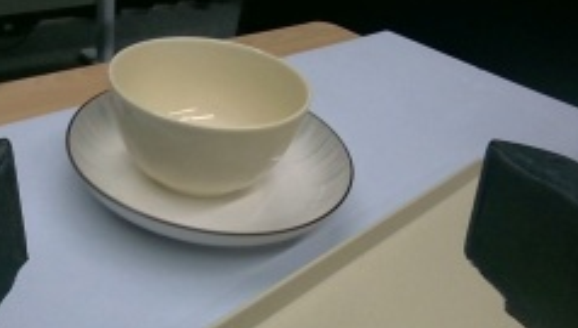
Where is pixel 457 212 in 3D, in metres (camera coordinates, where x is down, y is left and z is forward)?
(0.034, -0.114, 0.381)

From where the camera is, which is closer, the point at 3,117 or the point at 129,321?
the point at 129,321

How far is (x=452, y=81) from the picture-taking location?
0.597m

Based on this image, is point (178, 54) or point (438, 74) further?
point (438, 74)

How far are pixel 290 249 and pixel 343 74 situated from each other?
11.40 inches

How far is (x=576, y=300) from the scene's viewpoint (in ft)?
0.261

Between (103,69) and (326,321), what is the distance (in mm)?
356

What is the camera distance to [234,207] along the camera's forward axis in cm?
32.3

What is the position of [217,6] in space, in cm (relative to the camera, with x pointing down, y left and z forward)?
(-80.1, 37.1, 270.4)

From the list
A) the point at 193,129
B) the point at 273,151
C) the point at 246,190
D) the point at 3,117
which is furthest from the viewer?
the point at 3,117

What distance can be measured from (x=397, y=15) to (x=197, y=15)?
1.687m

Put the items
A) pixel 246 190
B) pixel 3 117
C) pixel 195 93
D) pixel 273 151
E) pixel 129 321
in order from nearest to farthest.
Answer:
pixel 129 321, pixel 273 151, pixel 246 190, pixel 195 93, pixel 3 117

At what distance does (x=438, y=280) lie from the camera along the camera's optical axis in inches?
12.45

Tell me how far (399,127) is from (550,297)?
0.404 metres

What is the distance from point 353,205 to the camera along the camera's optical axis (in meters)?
0.365

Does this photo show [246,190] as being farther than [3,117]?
No

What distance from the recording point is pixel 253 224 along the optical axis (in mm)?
312

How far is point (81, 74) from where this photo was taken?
491mm

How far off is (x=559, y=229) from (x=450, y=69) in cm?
57.4

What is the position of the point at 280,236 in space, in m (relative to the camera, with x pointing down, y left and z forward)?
(0.039, 0.005, 0.279)

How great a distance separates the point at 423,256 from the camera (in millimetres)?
331

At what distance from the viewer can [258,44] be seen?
25.09 inches

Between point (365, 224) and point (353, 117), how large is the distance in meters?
0.152
